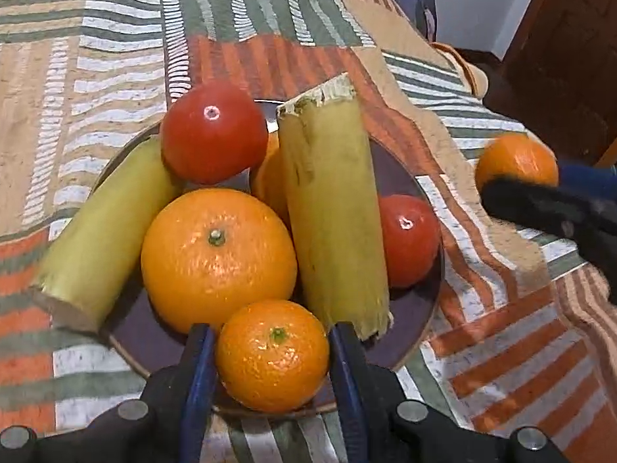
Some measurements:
[request] Suppose the gripper picks items starting from the bottom of the frame and working up. Which of the red tomato seen at (213, 132) or the small orange seen at (272, 348) does it pick second?
a. the red tomato b. the small orange
[reply] a
[request] To get the red tomato seen at (213, 132) out of the picture by the shortest sideways route, do I slide it left or right?
a. right b. left
[reply] b
